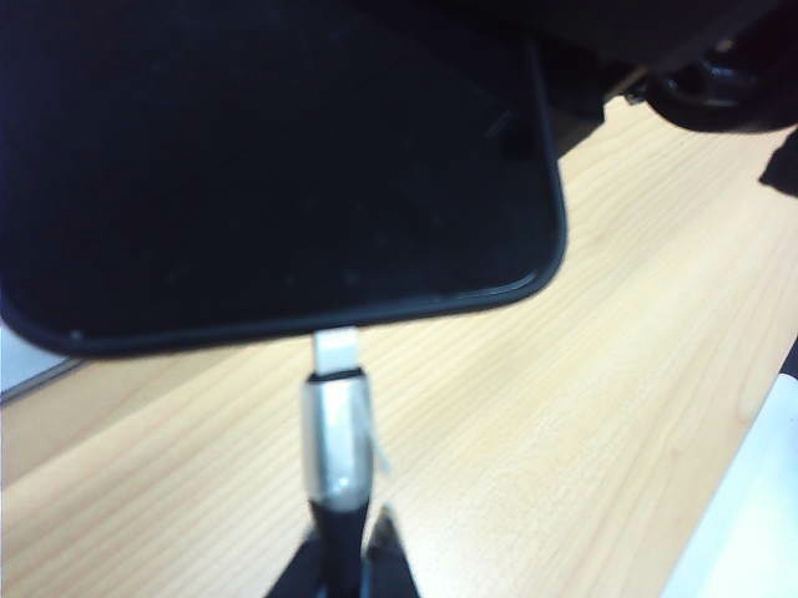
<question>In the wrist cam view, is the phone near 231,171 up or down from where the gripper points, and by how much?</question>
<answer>up by 5.7 centimetres</answer>
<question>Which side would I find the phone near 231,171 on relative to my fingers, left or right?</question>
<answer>left</answer>
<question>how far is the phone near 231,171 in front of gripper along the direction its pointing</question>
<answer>1.0 centimetres</answer>
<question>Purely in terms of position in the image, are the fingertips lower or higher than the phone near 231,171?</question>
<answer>lower</answer>
